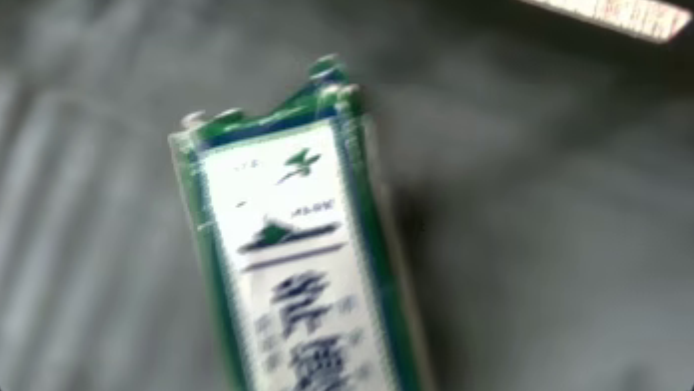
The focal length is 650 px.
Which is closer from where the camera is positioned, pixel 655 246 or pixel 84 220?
pixel 655 246

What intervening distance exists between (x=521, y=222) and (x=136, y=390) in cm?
8.8

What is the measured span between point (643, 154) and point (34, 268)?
0.420 feet

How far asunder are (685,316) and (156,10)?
0.397 feet

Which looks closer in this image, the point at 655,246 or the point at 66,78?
the point at 655,246

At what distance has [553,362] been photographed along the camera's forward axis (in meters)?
0.123

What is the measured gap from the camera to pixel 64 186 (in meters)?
0.141

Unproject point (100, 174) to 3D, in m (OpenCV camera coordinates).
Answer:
(-0.053, -0.005, 0.140)

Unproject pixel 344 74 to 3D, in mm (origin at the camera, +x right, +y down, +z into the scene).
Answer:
(-1, -24, 130)

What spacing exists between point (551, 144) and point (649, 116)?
18mm

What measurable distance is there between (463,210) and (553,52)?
0.112 feet

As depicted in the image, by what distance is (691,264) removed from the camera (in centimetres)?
11.9

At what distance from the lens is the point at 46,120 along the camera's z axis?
141mm

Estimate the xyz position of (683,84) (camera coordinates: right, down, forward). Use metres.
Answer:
(0.061, -0.020, 0.115)

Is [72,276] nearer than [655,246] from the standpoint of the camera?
No

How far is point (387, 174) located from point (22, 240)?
0.082m

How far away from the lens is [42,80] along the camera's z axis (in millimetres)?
141

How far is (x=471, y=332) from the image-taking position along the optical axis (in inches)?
4.97

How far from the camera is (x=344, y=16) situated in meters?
0.129

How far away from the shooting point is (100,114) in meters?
0.139

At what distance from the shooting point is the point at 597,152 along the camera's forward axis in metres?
0.122
